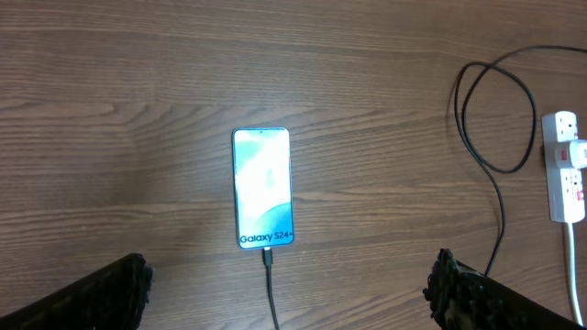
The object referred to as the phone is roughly 6.1 inches long.
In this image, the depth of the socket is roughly 21.4 inches.
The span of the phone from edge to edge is 2.9 inches.
